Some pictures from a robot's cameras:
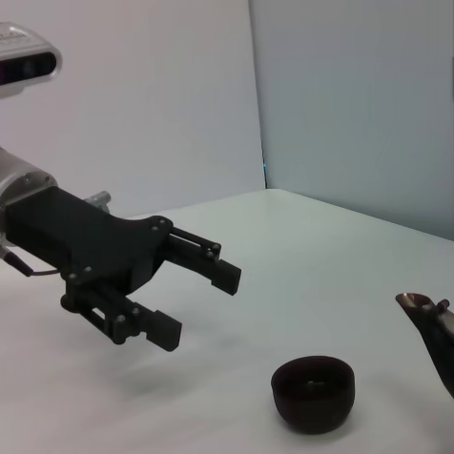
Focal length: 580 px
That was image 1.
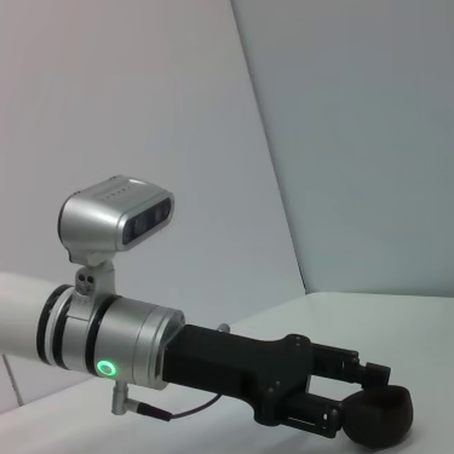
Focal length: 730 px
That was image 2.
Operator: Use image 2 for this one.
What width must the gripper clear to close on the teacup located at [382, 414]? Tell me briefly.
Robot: Maybe 4.7 cm.
